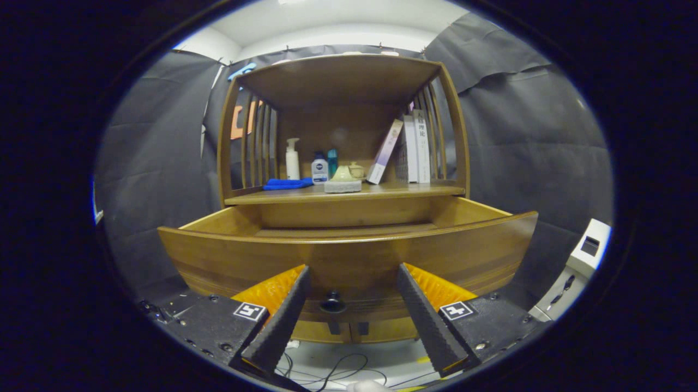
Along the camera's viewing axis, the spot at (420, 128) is 18.6 inches out.
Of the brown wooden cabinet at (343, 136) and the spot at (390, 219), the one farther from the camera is the brown wooden cabinet at (343, 136).
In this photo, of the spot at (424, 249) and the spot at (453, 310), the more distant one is the spot at (424, 249).
